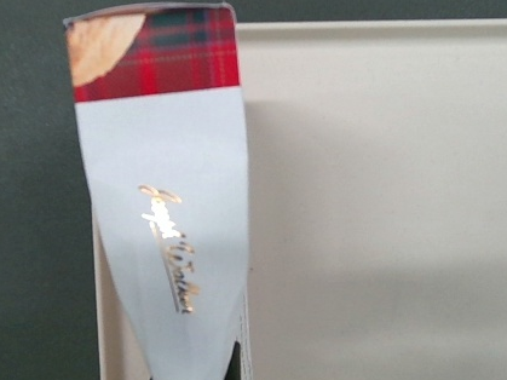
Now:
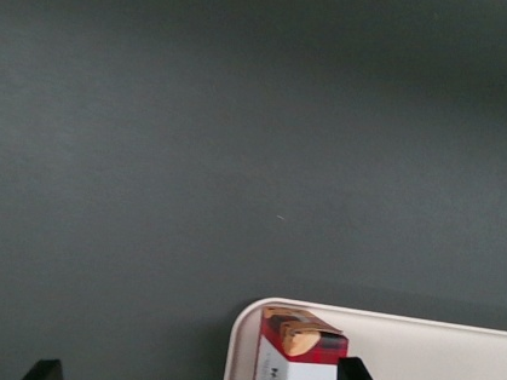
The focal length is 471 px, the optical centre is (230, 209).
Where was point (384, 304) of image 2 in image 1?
[357, 18]
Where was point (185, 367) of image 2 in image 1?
[53, 168]
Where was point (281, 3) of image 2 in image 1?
out of view
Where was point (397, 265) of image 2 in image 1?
out of view
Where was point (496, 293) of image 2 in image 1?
out of view
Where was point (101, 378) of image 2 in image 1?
out of view
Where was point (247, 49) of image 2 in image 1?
out of view
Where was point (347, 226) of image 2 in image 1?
out of view
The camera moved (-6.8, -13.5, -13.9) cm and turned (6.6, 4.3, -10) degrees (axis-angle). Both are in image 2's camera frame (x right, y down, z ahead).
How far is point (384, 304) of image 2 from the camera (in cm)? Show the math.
Same point in image 1: (357, 18)
Lens distortion: small
With the camera's turn undone = (357, 18) rotated by (-6.6, -4.3, 10) degrees = (341, 102)
Parallax in y = 102 - 304 = -202 px
Pixels from centre = 102 - 209 = -107 px
Depth = (focal length * move down - pixels from centre * move ahead) / parallax = (471 * (-13.5) - (-107) * (-13.9)) / (-202) = (-6358.5 - 1487.3) / (-202) = -7845.8 / (-202) = 38.8 cm
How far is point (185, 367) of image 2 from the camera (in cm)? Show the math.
Same point in image 1: (53, 168)
Lens distortion: small
With the camera's turn undone = (53, 168) rotated by (-6.6, -4.3, 10) degrees = (18, 188)
Parallax in y = 188 - 367 = -179 px
Pixels from centre = 188 - 209 = -21 px
Depth = (focal length * move down - pixels from centre * move ahead) / parallax = (471 * (-13.5) - (-21) * (-13.9)) / (-179) = (-6358.5 - 291.9) / (-179) = -6650.4 / (-179) = 37.2 cm
